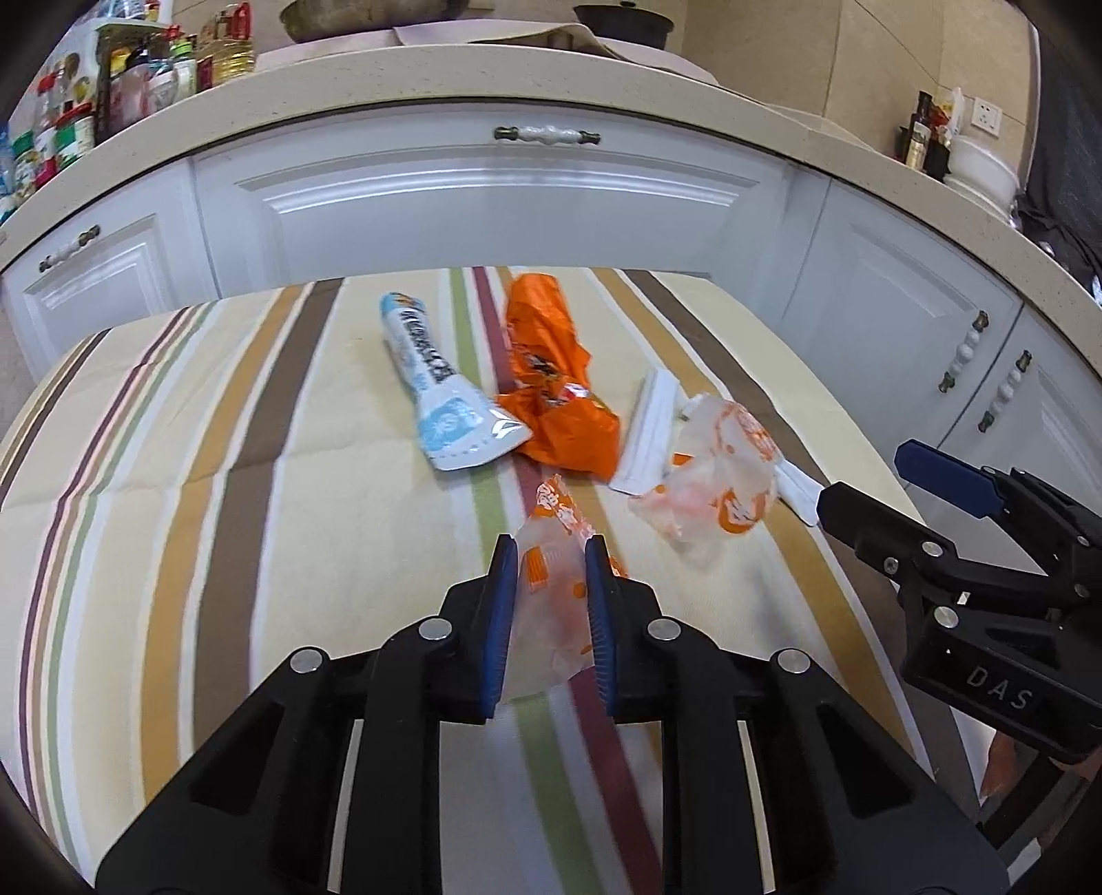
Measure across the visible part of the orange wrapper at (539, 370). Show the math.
Real size ≈ 8.2 cm
Edge pixels: (509, 301), (584, 471)
Size in pixels = √((584 - 509)² + (471 - 301)²) = 186 px
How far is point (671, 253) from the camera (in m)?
0.539
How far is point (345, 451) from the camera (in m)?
0.187
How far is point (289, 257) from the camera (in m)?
0.371
